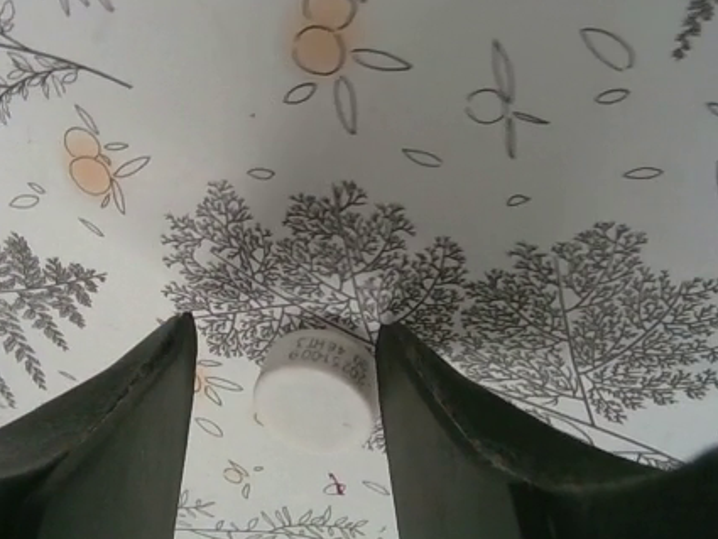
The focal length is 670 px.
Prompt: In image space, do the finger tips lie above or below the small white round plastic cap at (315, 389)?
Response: above

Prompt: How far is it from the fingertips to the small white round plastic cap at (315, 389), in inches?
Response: approx 0.6 in

